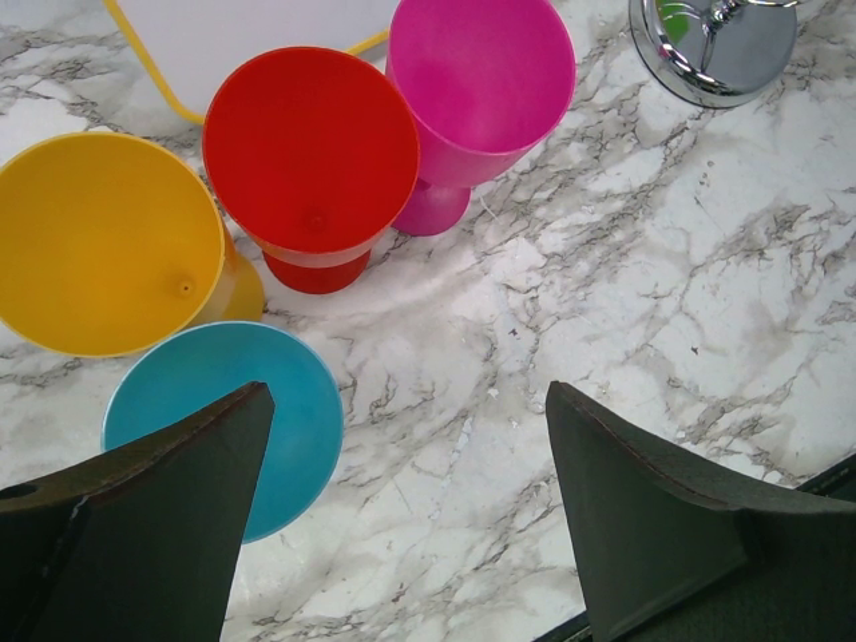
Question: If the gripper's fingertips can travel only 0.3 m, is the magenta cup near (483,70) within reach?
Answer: yes

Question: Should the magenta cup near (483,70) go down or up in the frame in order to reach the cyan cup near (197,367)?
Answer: down

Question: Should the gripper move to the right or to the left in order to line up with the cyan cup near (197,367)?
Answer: left

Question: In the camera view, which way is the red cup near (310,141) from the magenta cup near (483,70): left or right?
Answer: left

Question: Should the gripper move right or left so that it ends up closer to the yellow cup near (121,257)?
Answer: left

